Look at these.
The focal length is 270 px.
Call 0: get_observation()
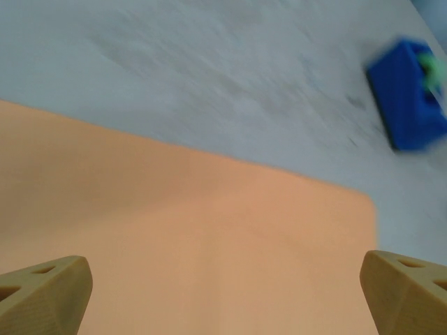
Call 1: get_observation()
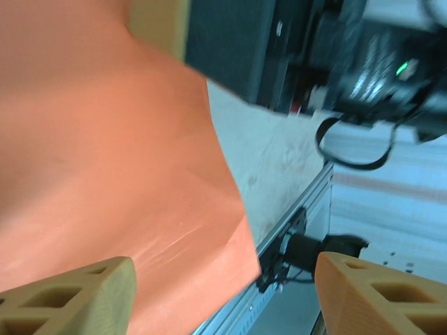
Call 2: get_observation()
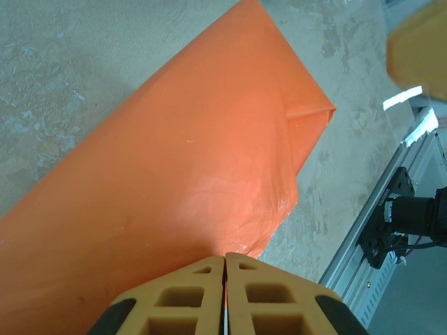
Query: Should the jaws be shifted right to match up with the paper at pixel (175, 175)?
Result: no
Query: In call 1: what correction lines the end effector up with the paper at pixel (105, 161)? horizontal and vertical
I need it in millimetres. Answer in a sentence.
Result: The end effector points straight at the paper at pixel (105, 161) after shifting 58 millimeters left and 16 millimeters up.
